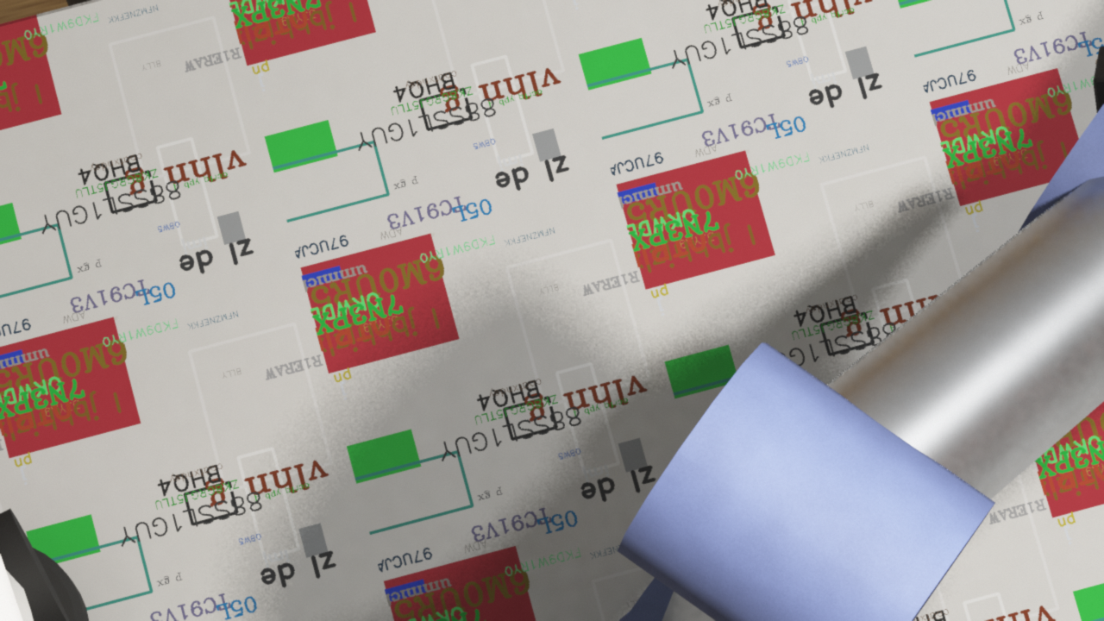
Query: What distance is the surface at (180, 236) from the camera at? A rough figure will do. Reply in plain English.
Result: I'd say 216 centimeters.
Query: What distance is the surface at (464, 484) from the camera at? A rough figure will do. Reply in plain English.
Result: I'd say 214 centimeters.
Query: What distance is the surface at (9, 538) from the camera at? A rough figure will do. Reply in plain English.
Result: I'd say 199 centimeters.
Query: What distance is the surface at (198, 134) from the camera at? A rough figure will do. Reply in plain English.
Result: I'd say 217 centimeters.
Query: What distance is the surface at (481, 65) from the camera at? A rough figure will do. Reply in plain English.
Result: I'd say 218 centimeters.
Query: What distance is the surface at (988, 387) from the camera at? A rough figure will do. Reply in plain English.
Result: I'd say 170 centimeters.
Query: Depth reading at the surface at (501, 258)? A rough figure will do. Reply in plain English.
Result: About 216 centimeters.
Query: Find the distance between the surface at (501, 258) and the surface at (198, 134). A rough figure will do. Reply in plain English.
Result: Roughly 16 centimeters.
